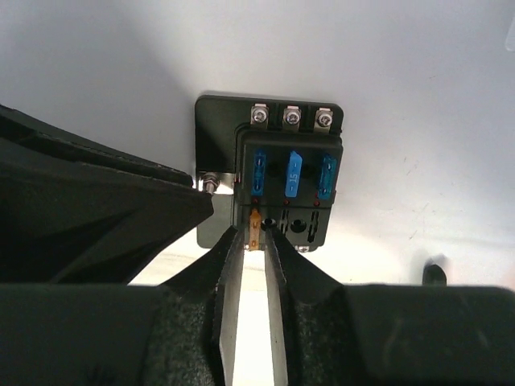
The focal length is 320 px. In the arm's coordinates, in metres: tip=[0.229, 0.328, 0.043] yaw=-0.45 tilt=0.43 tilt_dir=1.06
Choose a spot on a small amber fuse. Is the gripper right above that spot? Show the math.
Small amber fuse: at (254, 227)
Where the gripper would land: (247, 228)
Offset right in the picture ≈ 0.003 m
Offset up in the picture ≈ 0.000 m
Picture right, in the arm's axes = (cos(yaw), sin(yaw)) = (cos(-0.45), sin(-0.45)) = (0.900, -0.435)
Picture up, in the arm's axes = (-sin(yaw), cos(yaw)) = (0.435, 0.900)
Move = offset right × picture right + offset up × picture up = 0.003 × (0.900, -0.435) + 0.000 × (0.435, 0.900) = (0.003, -0.001) m
Target = tip + move = (0.229, 0.328) + (0.003, -0.001) = (0.232, 0.327) m
Length of the move = √(0.003² + (-0.001)²) = 0.003 m
Lined up (within 0.02 m)? 0.003 < 0.02, so yes
